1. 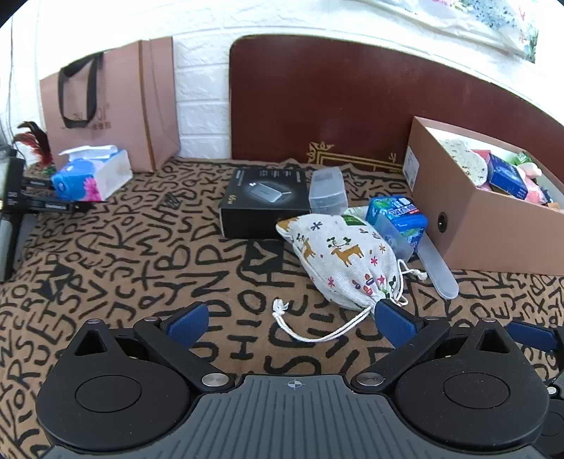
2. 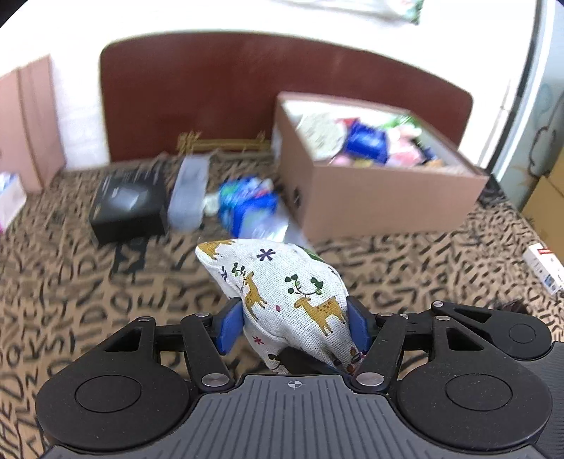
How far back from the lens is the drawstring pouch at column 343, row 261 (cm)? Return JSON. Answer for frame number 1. {"answer_cm": 21.3}
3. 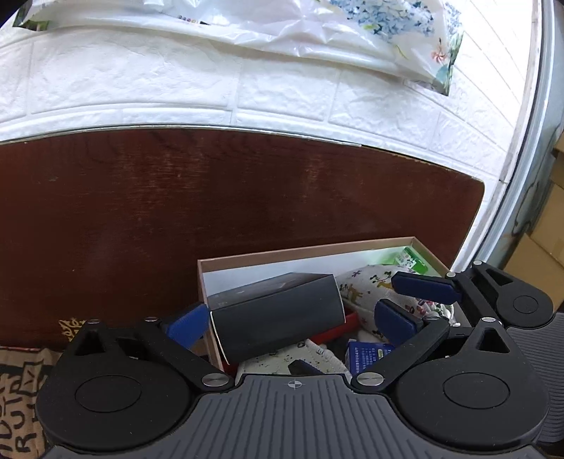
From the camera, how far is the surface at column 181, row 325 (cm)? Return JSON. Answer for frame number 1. {"answer_cm": 10.4}
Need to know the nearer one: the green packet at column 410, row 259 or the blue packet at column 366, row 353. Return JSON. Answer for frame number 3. {"answer": "blue packet"}
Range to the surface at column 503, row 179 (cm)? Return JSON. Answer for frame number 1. {"answer_cm": 23.7}
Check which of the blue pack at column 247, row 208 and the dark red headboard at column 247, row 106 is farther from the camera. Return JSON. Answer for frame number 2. {"answer": "dark red headboard"}
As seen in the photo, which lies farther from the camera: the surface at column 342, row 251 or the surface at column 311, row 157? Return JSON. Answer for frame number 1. {"answer": "surface at column 311, row 157"}
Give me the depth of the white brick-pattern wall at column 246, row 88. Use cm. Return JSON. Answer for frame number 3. {"answer_cm": 20.4}
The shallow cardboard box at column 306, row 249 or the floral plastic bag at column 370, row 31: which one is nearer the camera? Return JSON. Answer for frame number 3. {"answer": "floral plastic bag"}
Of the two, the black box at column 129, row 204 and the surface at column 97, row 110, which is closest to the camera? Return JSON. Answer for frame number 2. {"answer": "black box at column 129, row 204"}
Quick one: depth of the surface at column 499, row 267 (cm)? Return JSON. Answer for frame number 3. {"answer_cm": 94.6}
